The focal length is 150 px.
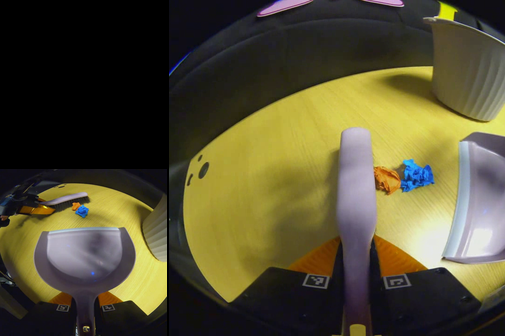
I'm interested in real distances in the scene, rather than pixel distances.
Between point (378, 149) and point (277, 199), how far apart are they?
0.504ft

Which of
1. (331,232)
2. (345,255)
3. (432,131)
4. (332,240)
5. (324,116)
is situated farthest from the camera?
(324,116)

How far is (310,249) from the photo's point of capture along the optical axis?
142 mm

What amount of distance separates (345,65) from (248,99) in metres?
0.256

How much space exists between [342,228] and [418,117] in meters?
0.228

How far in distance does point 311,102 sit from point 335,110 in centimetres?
7.4

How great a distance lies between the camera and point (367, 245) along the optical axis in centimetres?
9.7

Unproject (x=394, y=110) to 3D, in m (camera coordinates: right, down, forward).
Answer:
(0.098, -0.116, 0.232)

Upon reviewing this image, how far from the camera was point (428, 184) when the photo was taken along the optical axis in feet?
0.498

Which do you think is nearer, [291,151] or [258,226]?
[258,226]

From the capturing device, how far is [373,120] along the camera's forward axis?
0.744 ft

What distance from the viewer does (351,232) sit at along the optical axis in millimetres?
100

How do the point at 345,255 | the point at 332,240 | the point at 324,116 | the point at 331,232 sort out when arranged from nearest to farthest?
the point at 345,255
the point at 332,240
the point at 331,232
the point at 324,116

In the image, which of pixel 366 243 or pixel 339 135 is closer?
pixel 366 243

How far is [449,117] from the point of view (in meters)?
0.202

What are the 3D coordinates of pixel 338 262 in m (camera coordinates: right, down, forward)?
(-0.002, 0.075, 0.086)

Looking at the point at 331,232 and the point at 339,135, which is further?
the point at 339,135

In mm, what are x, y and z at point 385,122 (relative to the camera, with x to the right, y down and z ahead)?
(75, -83, 219)

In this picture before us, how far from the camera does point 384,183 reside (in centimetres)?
15.5

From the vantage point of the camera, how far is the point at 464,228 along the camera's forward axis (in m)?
0.110

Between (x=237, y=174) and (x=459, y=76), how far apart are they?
0.431m

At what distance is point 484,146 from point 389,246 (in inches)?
9.04

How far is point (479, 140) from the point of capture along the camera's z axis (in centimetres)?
15.1
